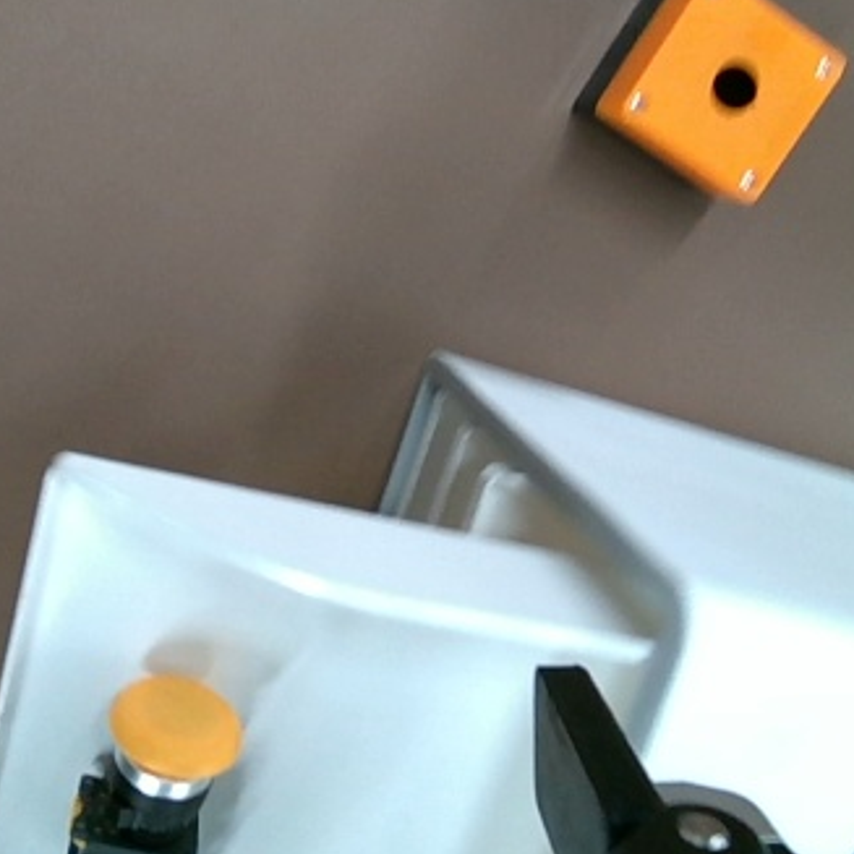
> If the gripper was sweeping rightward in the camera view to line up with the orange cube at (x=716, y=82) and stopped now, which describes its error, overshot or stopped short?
Stopped short.
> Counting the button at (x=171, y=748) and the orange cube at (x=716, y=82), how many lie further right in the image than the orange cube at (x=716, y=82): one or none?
None.
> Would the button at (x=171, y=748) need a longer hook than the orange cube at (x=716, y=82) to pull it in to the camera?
No.
